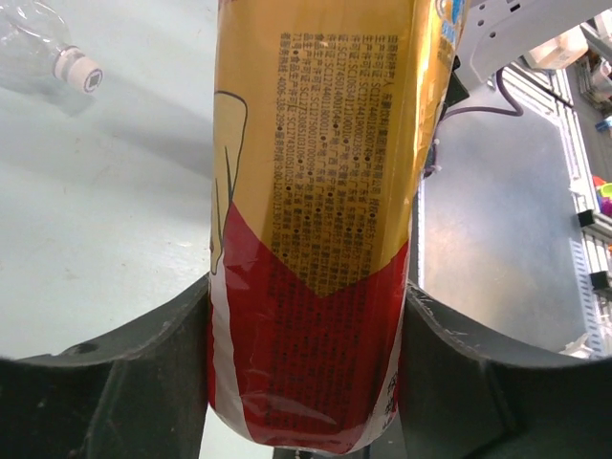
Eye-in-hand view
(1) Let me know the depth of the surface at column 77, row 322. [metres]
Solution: 0.284
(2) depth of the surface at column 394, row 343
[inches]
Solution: 4.1
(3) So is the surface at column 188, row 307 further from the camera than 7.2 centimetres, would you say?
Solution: Yes.
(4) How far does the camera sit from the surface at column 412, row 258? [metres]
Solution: 0.467
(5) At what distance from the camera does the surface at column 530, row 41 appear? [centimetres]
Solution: 34.6
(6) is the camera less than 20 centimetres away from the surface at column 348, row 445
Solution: Yes.
